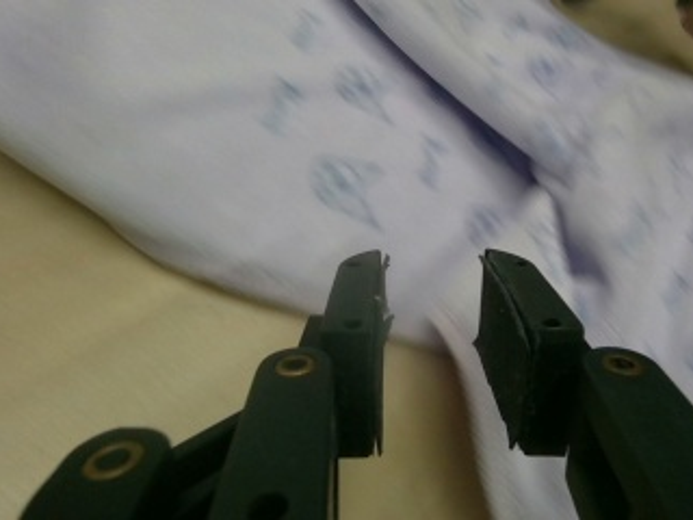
between the point at (204,456) and the point at (221,265) which is further from camera
Answer:
point at (221,265)
Checking: how far is the point at (204,456) from the point at (514,295)? Give it in centimetres. Number only.
Answer:
5.5
Which one is closer to the lens, the point at (328,365) or the point at (24,440), in this image?
Answer:
point at (328,365)
distance camera the point at (421,475)
Give it in centimetres. Number only.
Answer:
13.5
Give the 3D distance separating the point at (14,111) and the point at (421,475). Give it in centimetres. Number only.
Answer:
13.8
the depth at the point at (14,111)? Give it in centimetres. Number only.
Answer:
11.2
